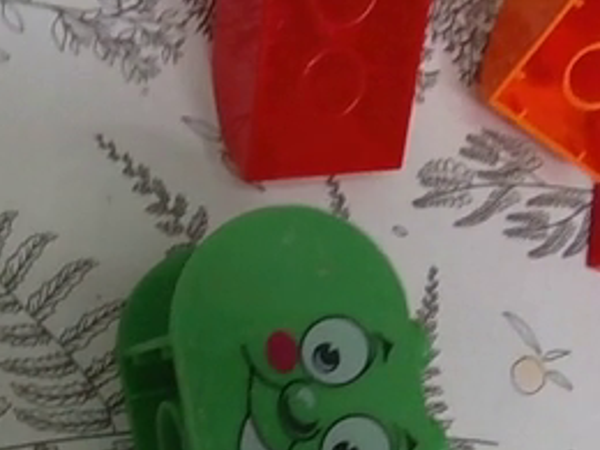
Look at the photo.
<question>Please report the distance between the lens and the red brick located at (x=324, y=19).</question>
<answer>15.3 centimetres</answer>
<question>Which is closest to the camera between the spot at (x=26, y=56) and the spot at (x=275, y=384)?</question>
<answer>the spot at (x=275, y=384)</answer>
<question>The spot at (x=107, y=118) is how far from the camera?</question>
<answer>15.6 centimetres</answer>
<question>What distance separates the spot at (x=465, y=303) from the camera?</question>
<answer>18.0 centimetres</answer>
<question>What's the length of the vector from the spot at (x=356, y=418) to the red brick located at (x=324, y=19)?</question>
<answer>6.6 centimetres</answer>
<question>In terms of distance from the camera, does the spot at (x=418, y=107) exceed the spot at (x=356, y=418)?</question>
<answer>yes</answer>
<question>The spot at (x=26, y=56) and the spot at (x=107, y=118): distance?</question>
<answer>1.6 centimetres</answer>
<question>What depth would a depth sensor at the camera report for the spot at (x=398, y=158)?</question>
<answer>16.9 centimetres</answer>
